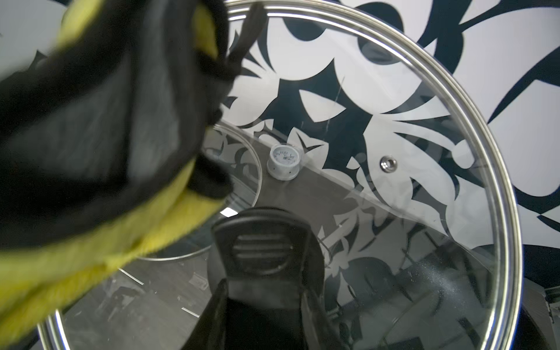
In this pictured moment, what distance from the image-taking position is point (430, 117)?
356 millimetres

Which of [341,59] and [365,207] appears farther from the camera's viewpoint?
[365,207]

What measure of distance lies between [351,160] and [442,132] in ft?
0.584

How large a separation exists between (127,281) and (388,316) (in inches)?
18.32

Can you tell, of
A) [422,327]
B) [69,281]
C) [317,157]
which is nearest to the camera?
[69,281]

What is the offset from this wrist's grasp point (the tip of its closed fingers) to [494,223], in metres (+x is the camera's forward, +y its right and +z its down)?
(0.041, 0.151, -0.021)

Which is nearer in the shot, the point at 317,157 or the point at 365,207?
the point at 365,207

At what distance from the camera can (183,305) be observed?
333mm

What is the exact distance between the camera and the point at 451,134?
0.353 meters

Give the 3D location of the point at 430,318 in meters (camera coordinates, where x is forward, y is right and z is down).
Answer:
(0.342, 0.281, 0.231)

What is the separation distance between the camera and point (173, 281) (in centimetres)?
35.5

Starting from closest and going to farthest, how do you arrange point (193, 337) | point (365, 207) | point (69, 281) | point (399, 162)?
point (193, 337), point (69, 281), point (399, 162), point (365, 207)

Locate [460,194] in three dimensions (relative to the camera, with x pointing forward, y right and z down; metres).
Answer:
(0.394, 0.387, 0.033)

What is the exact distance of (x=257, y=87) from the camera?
0.531m

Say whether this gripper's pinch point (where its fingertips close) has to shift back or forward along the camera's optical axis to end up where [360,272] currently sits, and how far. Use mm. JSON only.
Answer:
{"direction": "forward", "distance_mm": 292}

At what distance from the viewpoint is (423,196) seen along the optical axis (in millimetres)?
440

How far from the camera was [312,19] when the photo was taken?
11.8cm

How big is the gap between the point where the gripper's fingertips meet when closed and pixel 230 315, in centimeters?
2.9

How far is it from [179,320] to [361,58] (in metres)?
0.534

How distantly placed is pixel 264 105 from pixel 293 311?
0.531m

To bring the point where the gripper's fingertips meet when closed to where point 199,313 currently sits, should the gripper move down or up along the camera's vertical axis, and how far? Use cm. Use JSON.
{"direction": "down", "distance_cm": 16.2}

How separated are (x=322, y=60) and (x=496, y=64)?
0.851 feet

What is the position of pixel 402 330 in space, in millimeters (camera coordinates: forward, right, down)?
(330, 225, 242)

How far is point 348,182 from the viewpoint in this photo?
52.8 centimetres

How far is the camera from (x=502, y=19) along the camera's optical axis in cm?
25.5

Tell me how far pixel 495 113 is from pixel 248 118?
0.524 meters

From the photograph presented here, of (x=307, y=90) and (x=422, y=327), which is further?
(x=307, y=90)
